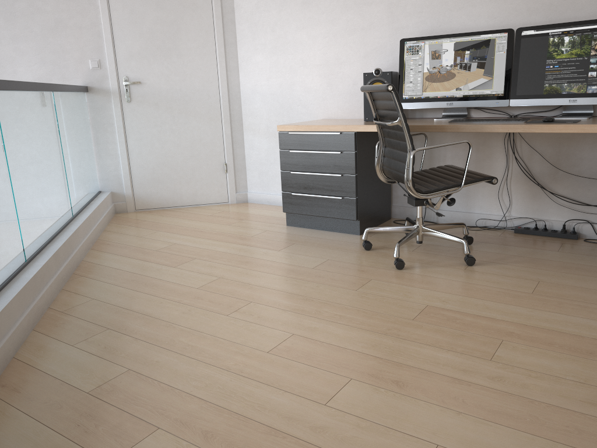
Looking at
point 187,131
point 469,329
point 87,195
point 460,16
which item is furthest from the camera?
point 187,131

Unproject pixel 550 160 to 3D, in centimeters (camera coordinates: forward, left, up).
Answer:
(327, -159, 40)

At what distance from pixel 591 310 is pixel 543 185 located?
1.28m

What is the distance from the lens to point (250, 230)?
3.82 m

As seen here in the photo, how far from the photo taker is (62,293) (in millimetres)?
2741

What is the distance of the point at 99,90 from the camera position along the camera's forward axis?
434 cm

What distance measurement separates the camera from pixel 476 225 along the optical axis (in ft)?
11.7

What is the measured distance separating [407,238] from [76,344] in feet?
5.83

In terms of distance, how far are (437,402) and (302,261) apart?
152cm

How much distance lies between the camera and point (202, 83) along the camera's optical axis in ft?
14.7

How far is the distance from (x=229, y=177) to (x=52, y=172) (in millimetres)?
1753

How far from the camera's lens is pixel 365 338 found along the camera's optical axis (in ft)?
6.88

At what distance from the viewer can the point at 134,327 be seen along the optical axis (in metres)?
2.30

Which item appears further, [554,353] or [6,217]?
[6,217]

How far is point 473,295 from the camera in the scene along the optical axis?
2.46 meters

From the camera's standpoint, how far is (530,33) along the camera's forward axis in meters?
3.07

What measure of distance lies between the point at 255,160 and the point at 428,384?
10.5ft

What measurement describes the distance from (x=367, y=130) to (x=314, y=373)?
186 centimetres

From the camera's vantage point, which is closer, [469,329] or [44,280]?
[469,329]

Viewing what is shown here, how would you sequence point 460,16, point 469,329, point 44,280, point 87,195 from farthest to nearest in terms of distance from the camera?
point 87,195 > point 460,16 > point 44,280 > point 469,329

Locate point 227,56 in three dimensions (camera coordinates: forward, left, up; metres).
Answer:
(4.46, 0.62, 1.44)

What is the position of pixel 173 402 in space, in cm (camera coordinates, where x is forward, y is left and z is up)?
(172, 42, -59)
